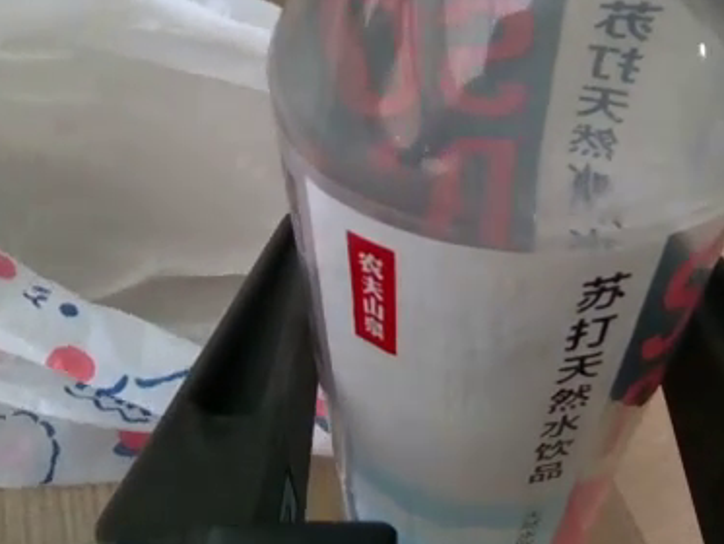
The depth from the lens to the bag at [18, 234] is 12.0 inches.
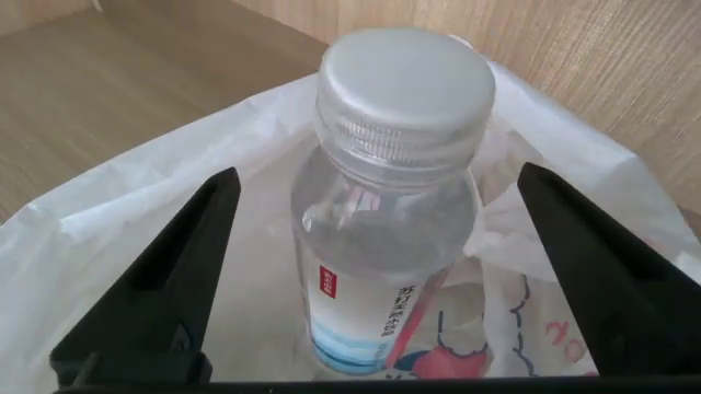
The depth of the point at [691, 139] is 11.2 inches.
